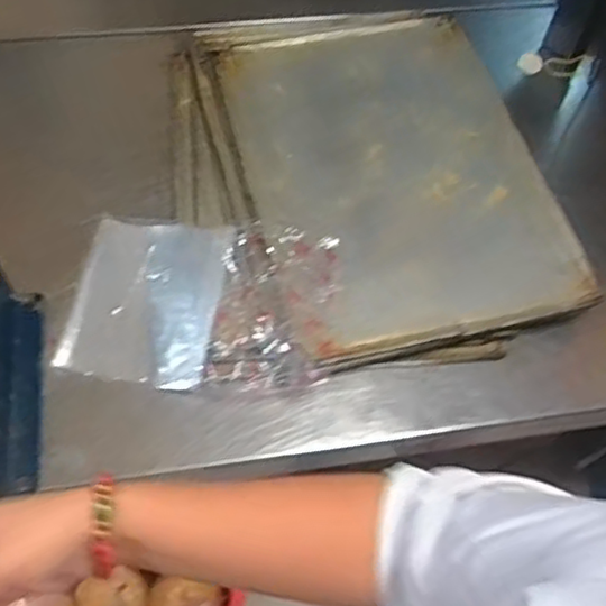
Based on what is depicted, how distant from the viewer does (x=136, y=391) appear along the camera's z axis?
0.732 metres

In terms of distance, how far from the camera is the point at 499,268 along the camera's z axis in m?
0.807

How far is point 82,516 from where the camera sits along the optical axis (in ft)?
1.504

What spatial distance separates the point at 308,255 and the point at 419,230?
0.131 m

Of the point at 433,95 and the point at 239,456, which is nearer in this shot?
the point at 239,456

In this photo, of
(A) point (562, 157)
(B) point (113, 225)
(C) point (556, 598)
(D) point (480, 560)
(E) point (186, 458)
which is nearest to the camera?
(C) point (556, 598)

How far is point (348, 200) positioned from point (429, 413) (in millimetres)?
247

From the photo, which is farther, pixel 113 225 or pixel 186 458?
pixel 113 225

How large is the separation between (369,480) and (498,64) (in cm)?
75.8

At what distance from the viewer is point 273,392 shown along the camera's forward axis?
72.9cm

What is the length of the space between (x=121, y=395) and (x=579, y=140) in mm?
751

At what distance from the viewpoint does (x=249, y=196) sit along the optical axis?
822 mm

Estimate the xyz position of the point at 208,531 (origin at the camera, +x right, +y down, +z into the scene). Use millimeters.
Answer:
(-60, 144, 478)

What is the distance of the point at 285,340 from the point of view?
2.415 ft

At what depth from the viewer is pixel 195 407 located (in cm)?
72.7

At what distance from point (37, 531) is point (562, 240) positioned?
1.986 ft

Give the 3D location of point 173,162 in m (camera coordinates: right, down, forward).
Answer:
(-0.153, -0.166, 0.875)

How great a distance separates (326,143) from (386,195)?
95mm

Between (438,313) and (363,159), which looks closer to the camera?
(438,313)

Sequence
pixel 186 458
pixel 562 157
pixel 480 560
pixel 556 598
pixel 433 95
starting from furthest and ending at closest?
pixel 562 157 → pixel 433 95 → pixel 186 458 → pixel 480 560 → pixel 556 598

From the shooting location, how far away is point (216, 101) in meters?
0.895

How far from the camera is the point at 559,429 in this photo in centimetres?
75.7

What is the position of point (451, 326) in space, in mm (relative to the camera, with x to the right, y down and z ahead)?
(152, 23, 767)
